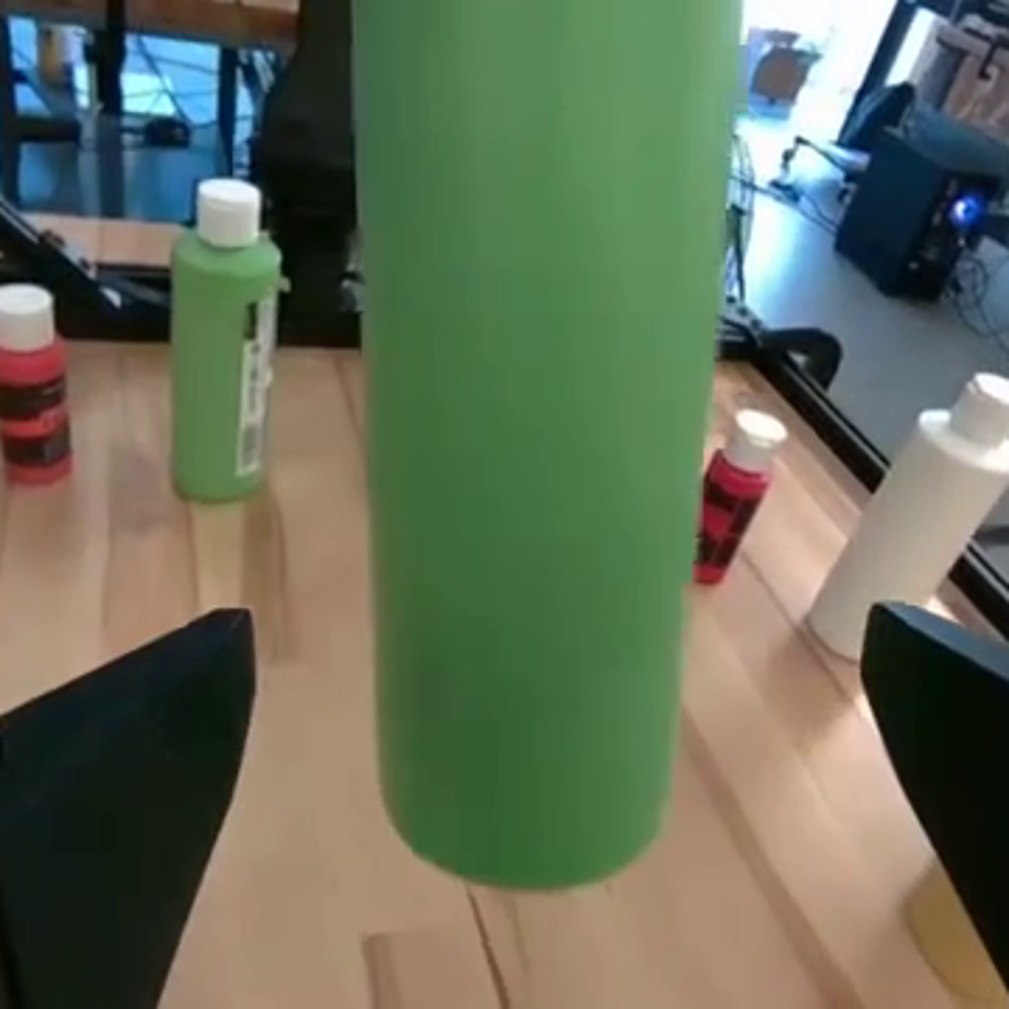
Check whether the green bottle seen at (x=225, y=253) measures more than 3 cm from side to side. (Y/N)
Y
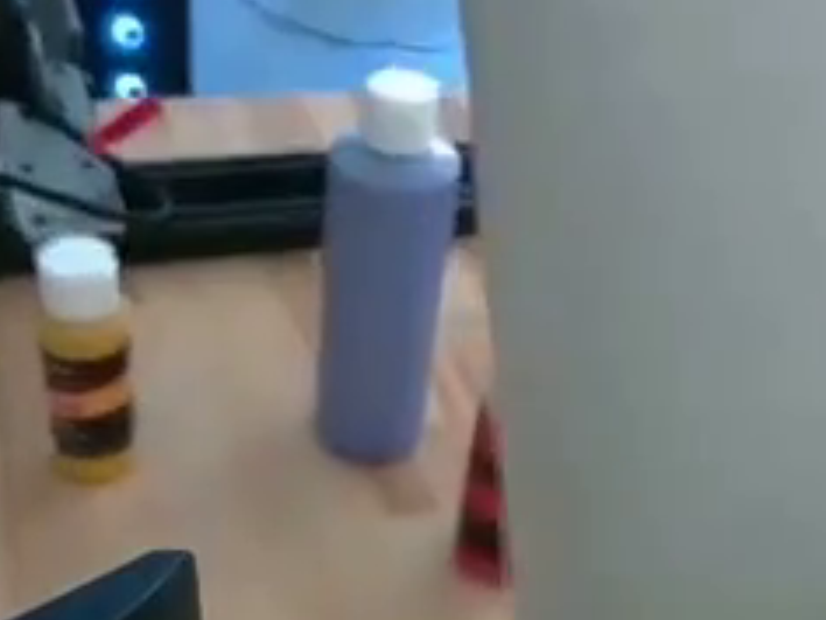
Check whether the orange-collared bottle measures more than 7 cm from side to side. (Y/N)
N
